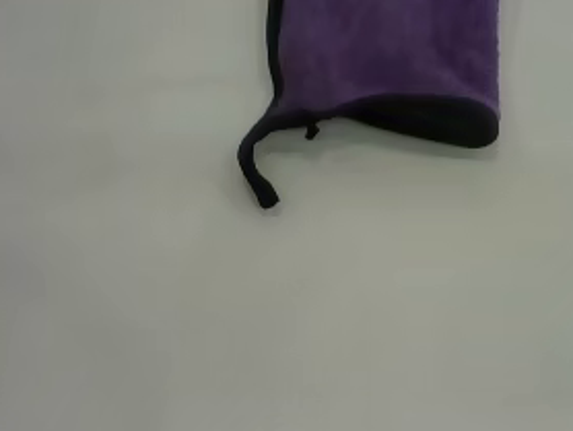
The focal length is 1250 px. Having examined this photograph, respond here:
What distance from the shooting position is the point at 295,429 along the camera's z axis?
494mm

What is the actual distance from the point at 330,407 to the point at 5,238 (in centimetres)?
15.9

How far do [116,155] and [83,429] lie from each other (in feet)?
0.420

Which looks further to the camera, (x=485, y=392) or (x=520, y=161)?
(x=520, y=161)

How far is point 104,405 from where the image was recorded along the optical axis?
0.505 metres

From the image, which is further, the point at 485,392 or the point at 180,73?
the point at 180,73

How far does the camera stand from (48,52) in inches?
23.45

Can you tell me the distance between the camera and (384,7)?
0.584 meters

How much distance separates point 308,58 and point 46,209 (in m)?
0.135

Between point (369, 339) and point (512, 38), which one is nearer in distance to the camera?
point (369, 339)

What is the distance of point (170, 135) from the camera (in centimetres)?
56.9

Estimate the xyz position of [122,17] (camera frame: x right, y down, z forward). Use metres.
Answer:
(-0.077, -0.094, 0.605)

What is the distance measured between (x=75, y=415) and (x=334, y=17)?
21.8cm

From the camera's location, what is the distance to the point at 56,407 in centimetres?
50.5

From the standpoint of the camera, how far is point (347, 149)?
560 mm

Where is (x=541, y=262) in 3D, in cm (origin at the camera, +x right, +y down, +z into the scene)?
(10.8, 2.0, 52.6)

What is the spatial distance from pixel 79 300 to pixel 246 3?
0.559 feet

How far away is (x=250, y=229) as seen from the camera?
0.542 metres

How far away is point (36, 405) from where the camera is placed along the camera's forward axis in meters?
0.506

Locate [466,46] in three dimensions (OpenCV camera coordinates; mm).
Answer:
(83, -78, 571)

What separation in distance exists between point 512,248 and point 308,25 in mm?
146
